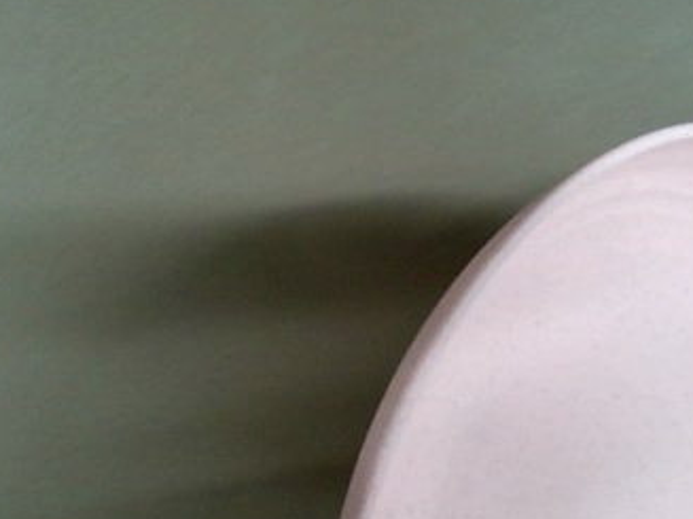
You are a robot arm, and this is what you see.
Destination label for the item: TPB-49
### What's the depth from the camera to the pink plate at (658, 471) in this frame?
About 7.6 in

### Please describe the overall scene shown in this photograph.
The photograph shows part of a pale pink, round-edged object resembling a plate, which enters the frame from the lower right. It appears against a plain grey-green surface. Dark, soft-edged shadows extend across the surface to the left of the object.

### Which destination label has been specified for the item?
The specified destination label is TPB-49.

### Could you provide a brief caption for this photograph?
A pale pink plate-like object is partly visible against a grey-green surface.

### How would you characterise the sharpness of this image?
The image is somewhat soft and lacks fine detail.

